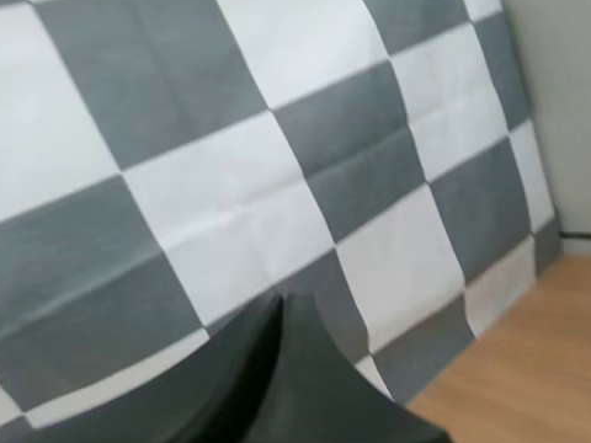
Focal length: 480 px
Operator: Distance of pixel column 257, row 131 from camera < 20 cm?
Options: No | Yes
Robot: No
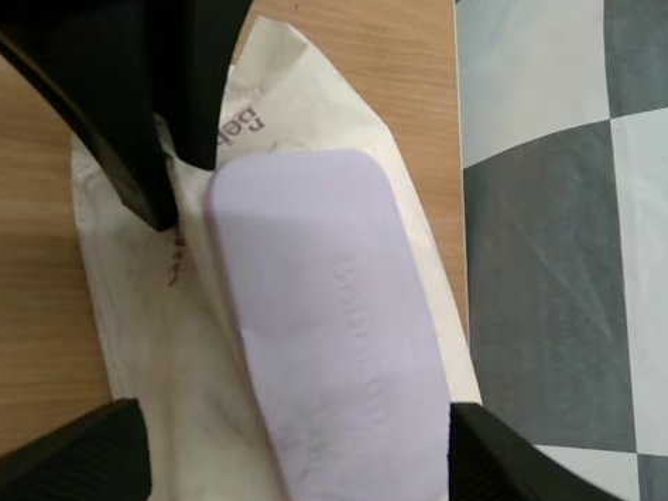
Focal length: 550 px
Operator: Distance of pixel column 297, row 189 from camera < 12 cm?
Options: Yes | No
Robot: No
